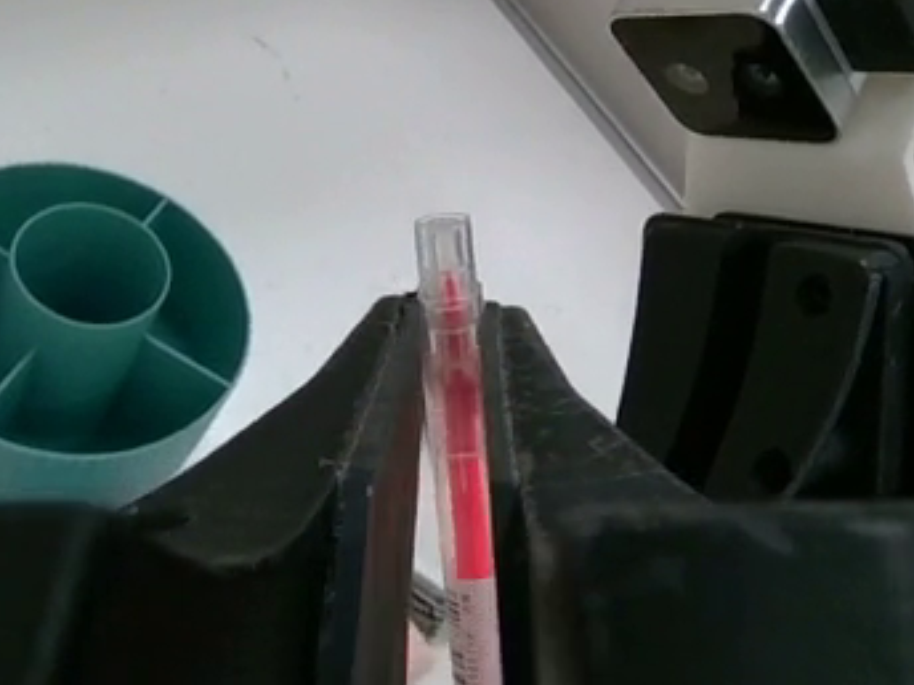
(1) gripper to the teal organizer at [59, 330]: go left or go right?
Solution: left
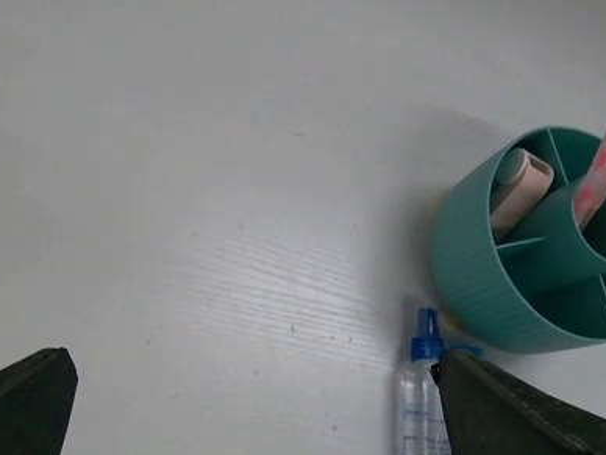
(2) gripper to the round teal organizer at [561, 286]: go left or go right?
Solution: right
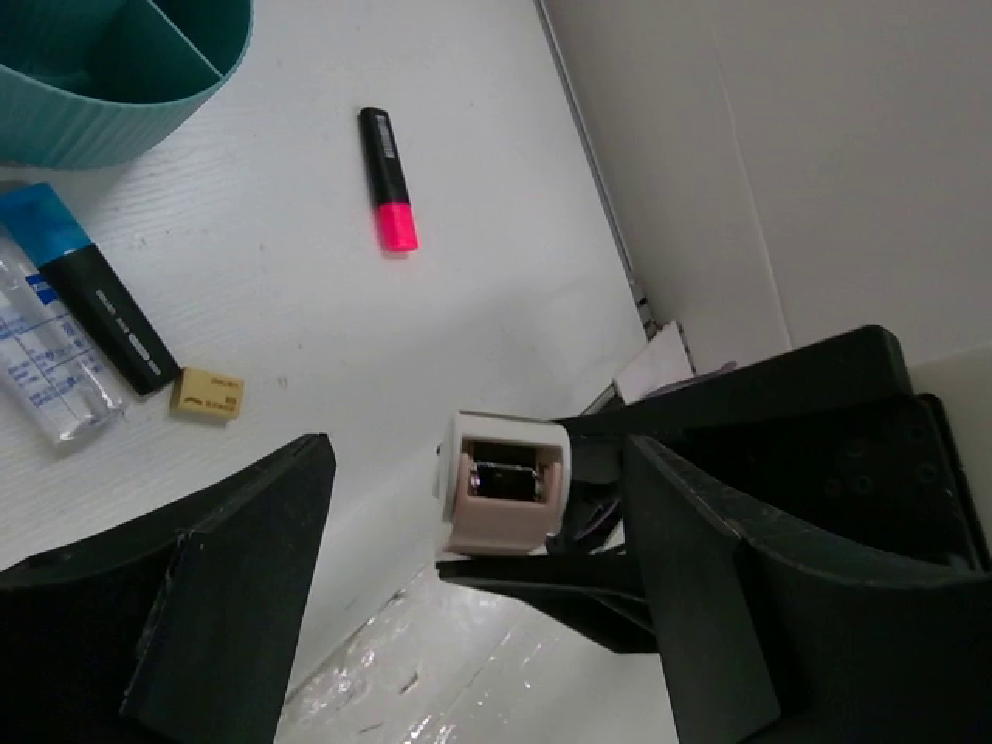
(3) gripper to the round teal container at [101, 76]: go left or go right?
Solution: left
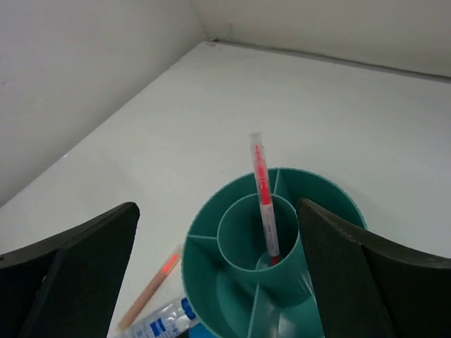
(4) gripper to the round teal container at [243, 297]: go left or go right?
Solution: right
